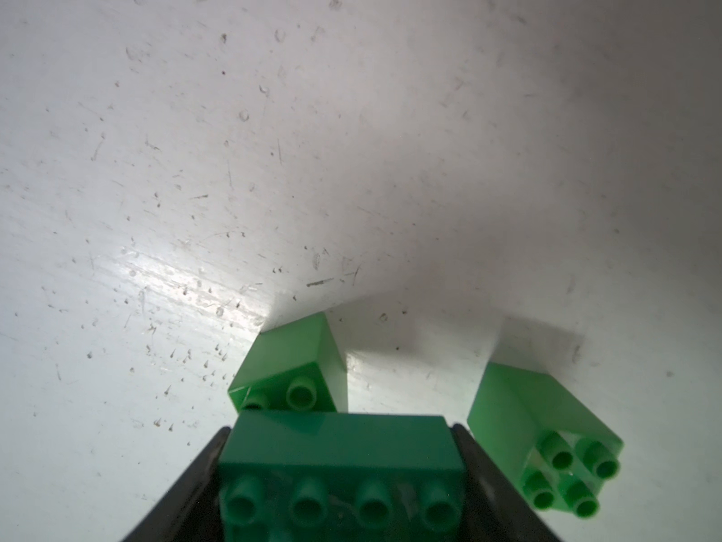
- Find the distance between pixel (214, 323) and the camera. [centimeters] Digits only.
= 12.9
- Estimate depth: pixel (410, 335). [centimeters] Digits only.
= 13.8
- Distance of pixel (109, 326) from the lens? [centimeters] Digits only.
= 12.5
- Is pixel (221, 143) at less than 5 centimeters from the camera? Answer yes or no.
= No.
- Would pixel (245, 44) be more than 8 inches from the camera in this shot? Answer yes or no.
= No.
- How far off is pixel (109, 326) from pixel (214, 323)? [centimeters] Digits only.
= 4.5
